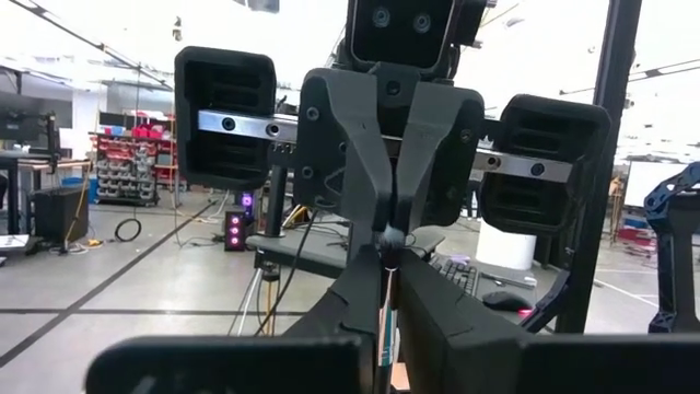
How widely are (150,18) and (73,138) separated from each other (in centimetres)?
184.8

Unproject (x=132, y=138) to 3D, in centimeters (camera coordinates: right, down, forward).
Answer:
(-309.1, -86.8, 493.4)

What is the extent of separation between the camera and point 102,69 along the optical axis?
454.7cm

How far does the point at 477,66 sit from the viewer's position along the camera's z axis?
416.0cm

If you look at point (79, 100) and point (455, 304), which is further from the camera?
point (79, 100)

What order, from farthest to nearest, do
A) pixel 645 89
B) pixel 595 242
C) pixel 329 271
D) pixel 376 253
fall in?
pixel 645 89
pixel 329 271
pixel 595 242
pixel 376 253

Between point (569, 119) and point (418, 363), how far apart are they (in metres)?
0.132

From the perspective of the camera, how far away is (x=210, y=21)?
14.314 ft

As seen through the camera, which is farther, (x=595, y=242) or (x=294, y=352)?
(x=595, y=242)

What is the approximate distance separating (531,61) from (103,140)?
548.5cm

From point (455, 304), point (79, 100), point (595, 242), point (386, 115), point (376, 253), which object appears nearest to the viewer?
point (455, 304)

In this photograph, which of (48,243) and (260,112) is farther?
(48,243)

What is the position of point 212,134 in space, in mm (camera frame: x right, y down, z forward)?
(-67, -31, 168)

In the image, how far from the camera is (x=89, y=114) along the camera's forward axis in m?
4.620

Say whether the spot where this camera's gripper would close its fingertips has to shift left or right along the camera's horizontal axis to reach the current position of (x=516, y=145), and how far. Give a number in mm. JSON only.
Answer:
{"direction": "right", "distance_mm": 66}

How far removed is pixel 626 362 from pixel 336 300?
0.048 metres

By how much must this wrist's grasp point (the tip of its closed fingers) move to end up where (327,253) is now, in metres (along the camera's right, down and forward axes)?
(-0.078, 0.122, 0.838)

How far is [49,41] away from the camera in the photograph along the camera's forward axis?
4.222m

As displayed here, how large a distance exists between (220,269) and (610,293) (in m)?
3.887

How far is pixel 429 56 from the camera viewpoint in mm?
166

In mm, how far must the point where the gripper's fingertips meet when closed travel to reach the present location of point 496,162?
81

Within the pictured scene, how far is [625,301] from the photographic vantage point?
11.021 ft

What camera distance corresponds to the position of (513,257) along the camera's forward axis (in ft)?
12.155

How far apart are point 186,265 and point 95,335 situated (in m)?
1.307

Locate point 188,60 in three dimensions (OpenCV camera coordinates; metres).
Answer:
(-0.068, -0.058, 0.146)

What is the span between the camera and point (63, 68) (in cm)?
435.4

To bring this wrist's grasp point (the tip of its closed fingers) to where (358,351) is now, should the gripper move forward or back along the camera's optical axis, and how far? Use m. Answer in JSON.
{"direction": "back", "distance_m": 0.073}
